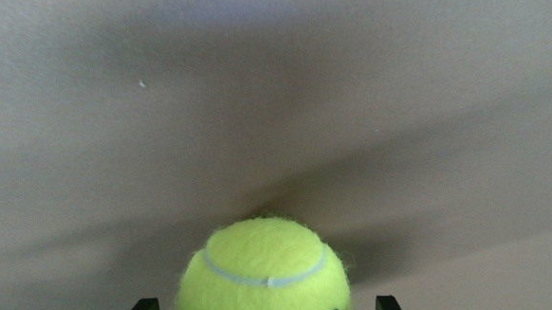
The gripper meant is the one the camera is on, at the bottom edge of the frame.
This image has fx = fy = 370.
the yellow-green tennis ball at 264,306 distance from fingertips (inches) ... 1.8
